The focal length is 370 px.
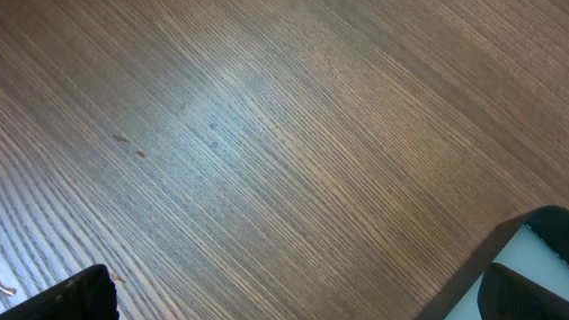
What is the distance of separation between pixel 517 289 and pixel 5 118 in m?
0.323

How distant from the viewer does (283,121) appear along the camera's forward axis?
0.277m

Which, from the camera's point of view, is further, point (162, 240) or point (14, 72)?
point (14, 72)

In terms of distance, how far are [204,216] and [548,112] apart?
0.928 feet

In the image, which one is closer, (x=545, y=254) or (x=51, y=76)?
(x=545, y=254)

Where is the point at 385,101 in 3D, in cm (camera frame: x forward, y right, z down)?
(28.3, 8.0, -4.5)

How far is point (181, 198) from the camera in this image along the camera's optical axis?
0.854 ft

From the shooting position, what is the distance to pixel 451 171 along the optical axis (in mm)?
272

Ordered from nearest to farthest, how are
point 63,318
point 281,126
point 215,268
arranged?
point 63,318
point 215,268
point 281,126

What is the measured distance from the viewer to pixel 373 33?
0.297m

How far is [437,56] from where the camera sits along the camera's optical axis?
294 mm

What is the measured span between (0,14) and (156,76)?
133 mm

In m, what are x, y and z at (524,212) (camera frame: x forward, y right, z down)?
(0.267, 0.181, 0.039)

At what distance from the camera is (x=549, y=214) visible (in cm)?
23.4

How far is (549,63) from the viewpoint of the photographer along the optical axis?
0.297 metres

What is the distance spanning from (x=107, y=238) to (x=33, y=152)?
0.274 ft

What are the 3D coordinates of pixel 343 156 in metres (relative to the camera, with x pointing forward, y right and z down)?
(0.272, 0.044, -0.003)

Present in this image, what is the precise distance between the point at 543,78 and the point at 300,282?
0.849ft

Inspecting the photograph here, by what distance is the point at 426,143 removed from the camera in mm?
277

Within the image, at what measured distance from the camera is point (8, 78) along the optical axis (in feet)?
0.907

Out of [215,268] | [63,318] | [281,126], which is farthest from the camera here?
[281,126]

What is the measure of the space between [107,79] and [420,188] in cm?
24.9

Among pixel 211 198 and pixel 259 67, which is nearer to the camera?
pixel 211 198
